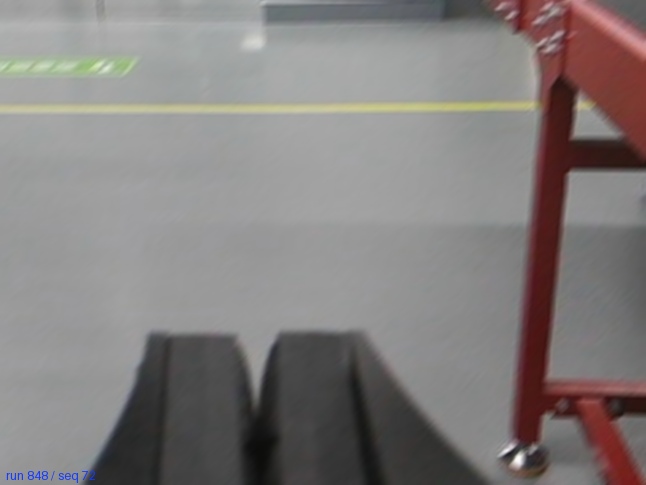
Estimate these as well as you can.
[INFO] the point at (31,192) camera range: 237 centimeters
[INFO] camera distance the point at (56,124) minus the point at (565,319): 105 centimeters
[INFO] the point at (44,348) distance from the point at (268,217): 74 centimeters
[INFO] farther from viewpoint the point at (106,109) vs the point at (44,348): The point at (106,109)
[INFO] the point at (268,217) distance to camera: 223 centimeters
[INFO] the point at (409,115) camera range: 295 centimeters
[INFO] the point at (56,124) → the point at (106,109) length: 21 centimeters
